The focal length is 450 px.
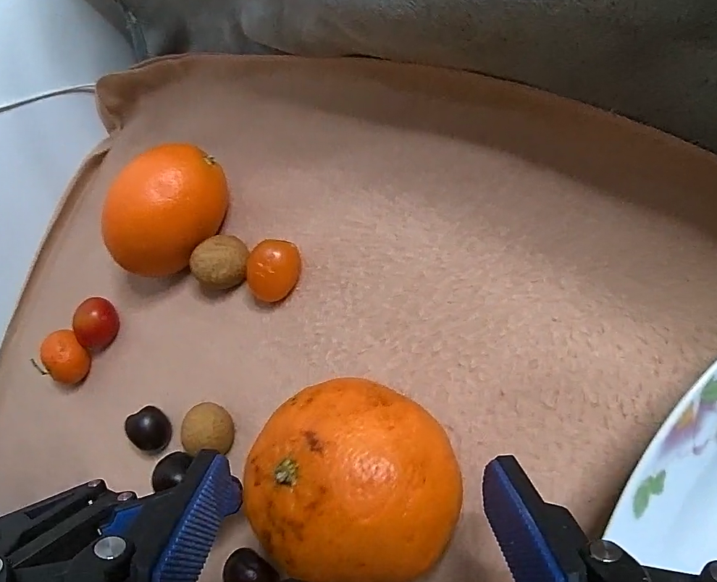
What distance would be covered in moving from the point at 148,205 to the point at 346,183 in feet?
0.31

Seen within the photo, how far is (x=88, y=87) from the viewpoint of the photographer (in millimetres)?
280

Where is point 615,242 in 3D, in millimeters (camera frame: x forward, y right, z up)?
(144, 94, 20)

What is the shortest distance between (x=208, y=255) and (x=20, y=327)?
0.806 feet

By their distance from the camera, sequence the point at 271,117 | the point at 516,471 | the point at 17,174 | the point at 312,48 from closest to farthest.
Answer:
the point at 516,471
the point at 312,48
the point at 271,117
the point at 17,174

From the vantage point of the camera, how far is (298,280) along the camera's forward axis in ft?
0.63

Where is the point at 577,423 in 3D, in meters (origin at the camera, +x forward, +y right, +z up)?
(0.131, 0.074, -0.042)

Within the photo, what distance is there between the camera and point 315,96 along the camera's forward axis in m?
0.23

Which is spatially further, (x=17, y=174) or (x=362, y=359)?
(x=17, y=174)

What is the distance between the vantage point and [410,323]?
6.57 inches

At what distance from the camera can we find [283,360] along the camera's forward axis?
0.603ft

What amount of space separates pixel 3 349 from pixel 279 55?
0.33 m

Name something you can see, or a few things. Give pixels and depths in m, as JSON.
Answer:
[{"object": "big rough orange", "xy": [353, 486], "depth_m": 0.107}]

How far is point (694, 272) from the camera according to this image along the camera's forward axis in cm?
12.7

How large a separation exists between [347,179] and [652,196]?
0.13 metres

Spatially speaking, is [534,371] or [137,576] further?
[534,371]

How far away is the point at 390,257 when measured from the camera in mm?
179

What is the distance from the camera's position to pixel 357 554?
0.339 feet
